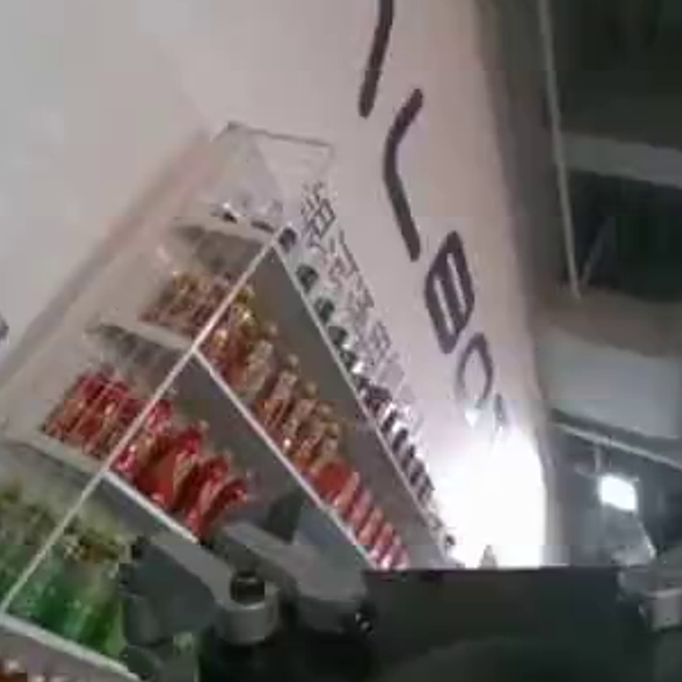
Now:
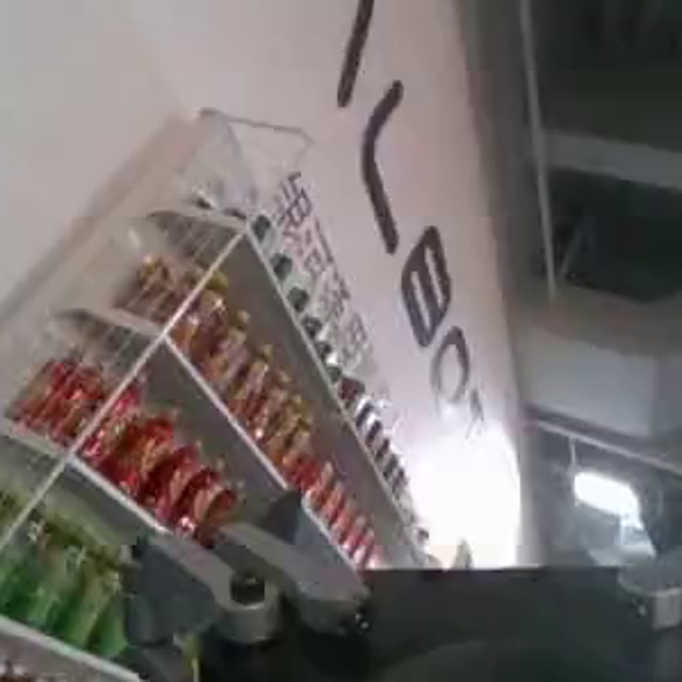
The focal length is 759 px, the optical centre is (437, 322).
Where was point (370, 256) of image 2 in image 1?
[394, 264]
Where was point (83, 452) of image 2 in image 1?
[116, 466]
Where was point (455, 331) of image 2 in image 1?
[478, 337]
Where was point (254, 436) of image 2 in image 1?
[282, 446]
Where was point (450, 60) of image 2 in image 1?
[470, 66]
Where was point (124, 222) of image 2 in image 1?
[152, 237]
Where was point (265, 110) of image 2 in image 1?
[289, 122]
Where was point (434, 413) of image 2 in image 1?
[459, 419]
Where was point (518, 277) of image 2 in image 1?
[541, 281]
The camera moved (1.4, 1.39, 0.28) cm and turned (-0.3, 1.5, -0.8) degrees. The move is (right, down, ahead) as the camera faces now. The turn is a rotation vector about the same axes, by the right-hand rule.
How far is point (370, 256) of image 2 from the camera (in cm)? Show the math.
Same point in image 1: (394, 264)
Lens distortion: small
Corrected for the turn = (394, 264) rotated by (0.3, -1.5, 0.8) degrees = (375, 259)
Shift in x = 375 − 370 = 5 px, too small to triangulate
Estimated depth ≈ 313.5 cm
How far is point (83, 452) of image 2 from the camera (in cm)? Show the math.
Same point in image 1: (116, 466)
Lens distortion: small
Corrected for the turn = (116, 466) rotated by (0.3, -1.5, 0.8) degrees = (91, 459)
Shift in x = 91 − 83 = 8 px, too small to triangulate
Estimated depth ≈ 164.5 cm
